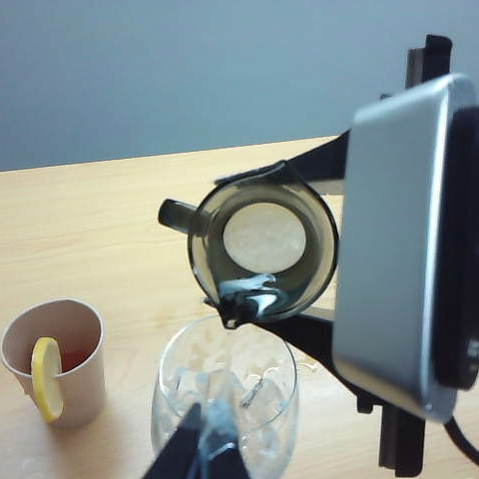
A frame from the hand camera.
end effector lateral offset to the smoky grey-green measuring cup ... 1.6 centimetres to the right.
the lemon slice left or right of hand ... Left.
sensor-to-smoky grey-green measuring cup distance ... 19.6 centimetres.
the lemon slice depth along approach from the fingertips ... 15.3 centimetres.
